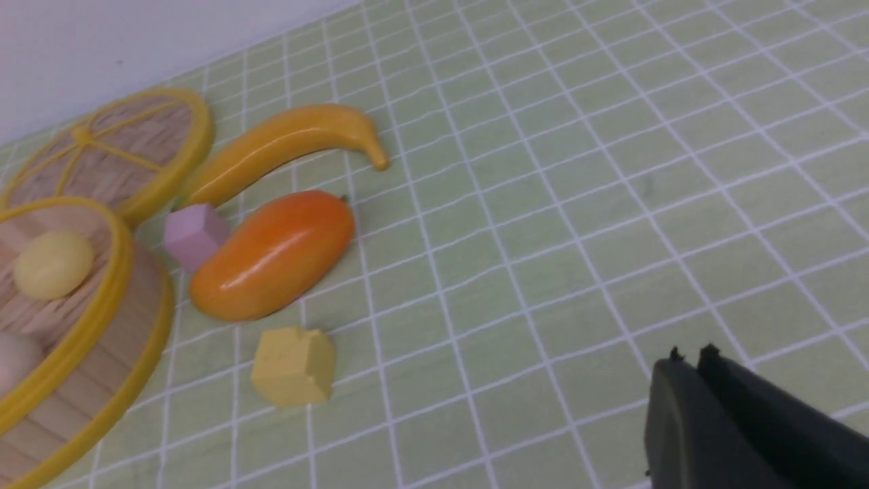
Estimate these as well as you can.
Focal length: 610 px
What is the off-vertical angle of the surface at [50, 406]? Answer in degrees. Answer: 2°
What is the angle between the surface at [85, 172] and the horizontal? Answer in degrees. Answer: 8°
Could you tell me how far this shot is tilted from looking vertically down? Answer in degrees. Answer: 44°
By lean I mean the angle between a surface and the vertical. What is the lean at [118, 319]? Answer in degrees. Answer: 4°
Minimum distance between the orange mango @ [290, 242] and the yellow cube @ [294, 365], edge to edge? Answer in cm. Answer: 4.1 centimeters
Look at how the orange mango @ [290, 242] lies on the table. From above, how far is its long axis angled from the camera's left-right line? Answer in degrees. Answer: 38°
